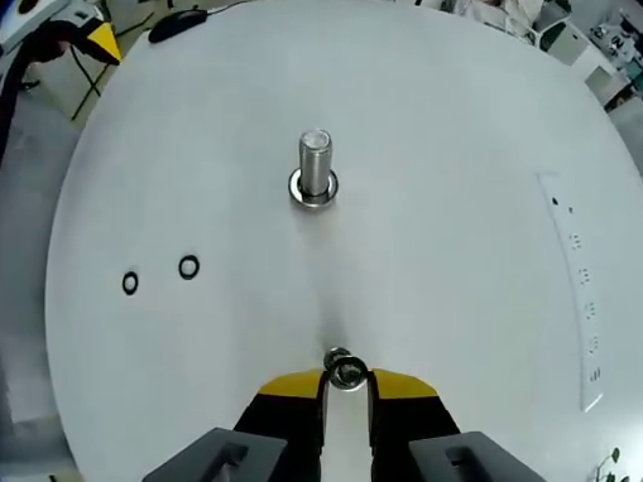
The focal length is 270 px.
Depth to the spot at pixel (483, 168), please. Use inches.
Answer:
8.7in
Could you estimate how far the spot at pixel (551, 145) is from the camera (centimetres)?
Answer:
24.9cm
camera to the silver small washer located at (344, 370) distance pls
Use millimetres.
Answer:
117mm
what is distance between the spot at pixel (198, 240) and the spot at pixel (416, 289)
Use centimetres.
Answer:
16.4cm
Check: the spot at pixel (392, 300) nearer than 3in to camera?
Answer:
No
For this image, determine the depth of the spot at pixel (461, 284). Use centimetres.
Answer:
18.3cm
